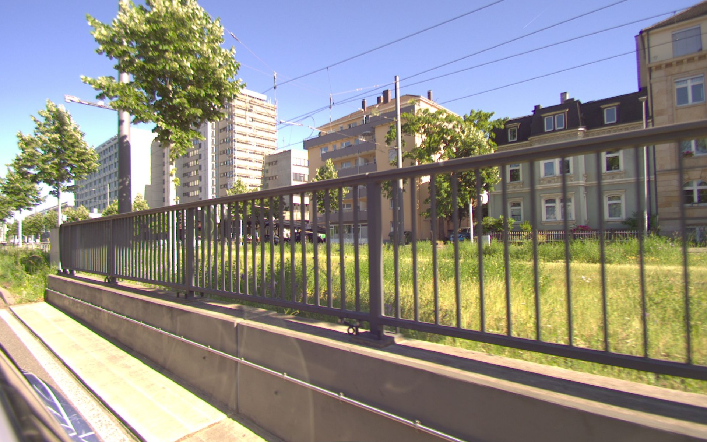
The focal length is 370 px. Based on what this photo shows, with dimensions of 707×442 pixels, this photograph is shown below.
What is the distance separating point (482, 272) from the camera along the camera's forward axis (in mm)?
6259

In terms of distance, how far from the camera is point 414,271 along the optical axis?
6.37 metres

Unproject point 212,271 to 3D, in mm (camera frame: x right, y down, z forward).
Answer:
(-2772, 1026, 7516)

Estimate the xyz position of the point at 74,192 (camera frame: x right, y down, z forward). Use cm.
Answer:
(-1115, -108, 1496)

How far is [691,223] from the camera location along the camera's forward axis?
26788 millimetres

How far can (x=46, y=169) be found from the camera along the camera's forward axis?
522 inches

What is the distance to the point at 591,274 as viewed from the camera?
8.07m

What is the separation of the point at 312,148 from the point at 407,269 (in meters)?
49.4

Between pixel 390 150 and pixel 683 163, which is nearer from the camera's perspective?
pixel 683 163

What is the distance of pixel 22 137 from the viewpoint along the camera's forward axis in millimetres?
13043

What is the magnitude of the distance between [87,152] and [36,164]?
1.76 m

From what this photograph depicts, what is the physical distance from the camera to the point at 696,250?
34.8 ft

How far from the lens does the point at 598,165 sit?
3069 centimetres

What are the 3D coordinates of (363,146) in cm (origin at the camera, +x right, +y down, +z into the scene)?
(196, -890, 4576)

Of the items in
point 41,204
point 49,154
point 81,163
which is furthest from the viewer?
point 41,204

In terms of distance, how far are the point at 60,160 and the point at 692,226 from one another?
3832 centimetres

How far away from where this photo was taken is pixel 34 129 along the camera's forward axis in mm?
13904

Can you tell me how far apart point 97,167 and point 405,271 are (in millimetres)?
14019

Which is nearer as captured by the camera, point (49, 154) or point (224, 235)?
point (224, 235)

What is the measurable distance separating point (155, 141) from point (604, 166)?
112 ft

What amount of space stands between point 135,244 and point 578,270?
9036 mm

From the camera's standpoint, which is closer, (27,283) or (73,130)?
(27,283)

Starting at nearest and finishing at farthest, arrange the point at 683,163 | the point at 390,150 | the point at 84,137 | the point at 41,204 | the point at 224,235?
the point at 224,235, the point at 84,137, the point at 41,204, the point at 683,163, the point at 390,150
